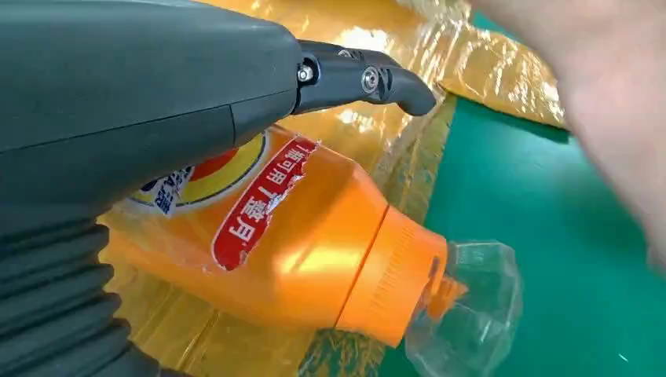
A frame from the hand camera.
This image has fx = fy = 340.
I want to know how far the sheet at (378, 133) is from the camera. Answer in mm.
Estimated at 191 mm.
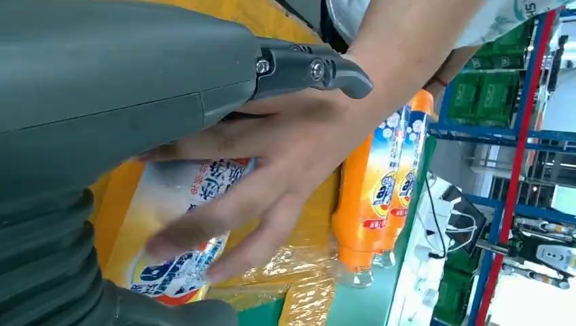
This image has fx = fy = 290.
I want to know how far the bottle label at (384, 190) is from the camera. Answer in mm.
Estimated at 391 mm.
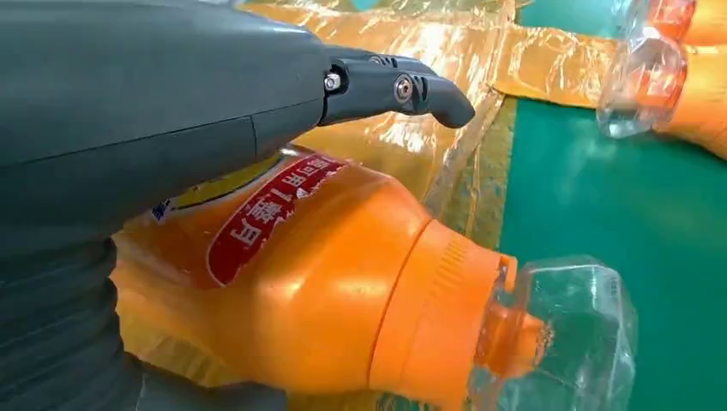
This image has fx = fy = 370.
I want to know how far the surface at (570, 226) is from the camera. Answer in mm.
Estimated at 161 mm.
